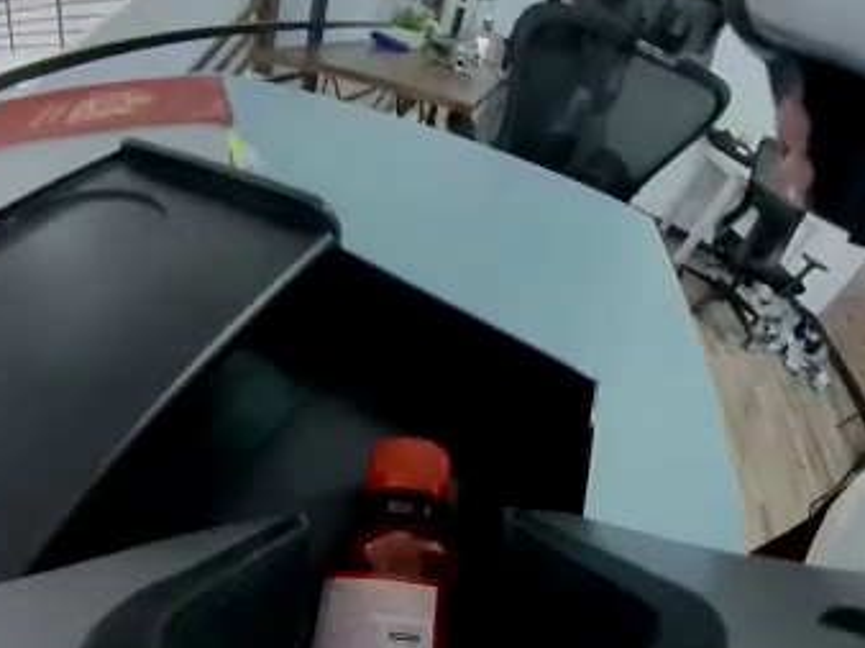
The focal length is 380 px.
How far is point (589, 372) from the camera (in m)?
0.25
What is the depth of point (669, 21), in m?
0.53
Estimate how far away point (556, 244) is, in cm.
35.6
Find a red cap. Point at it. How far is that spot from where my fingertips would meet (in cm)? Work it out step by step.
Where the fingertips would meet: at (441, 513), depth ≈ 11.0 cm
Red cap: at (408, 469), depth ≈ 12.2 cm
Ahead = object depth − fingertip depth = 12.2 − 11.0 = 1.2 cm
Right of the fingertips ≈ -1.0 cm
Down from the fingertips ≈ -1.0 cm
Total distance = √(ahead² + right² + down²) = √(1.2² + (-1.0)² + (-1.0)²) = 1.9 cm
